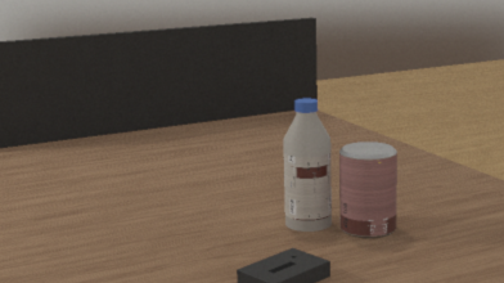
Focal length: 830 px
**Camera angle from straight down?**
76°

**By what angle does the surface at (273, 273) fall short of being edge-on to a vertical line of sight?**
86°

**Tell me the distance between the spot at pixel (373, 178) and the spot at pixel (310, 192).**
90 mm

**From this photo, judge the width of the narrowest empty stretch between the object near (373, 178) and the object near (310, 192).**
14 mm

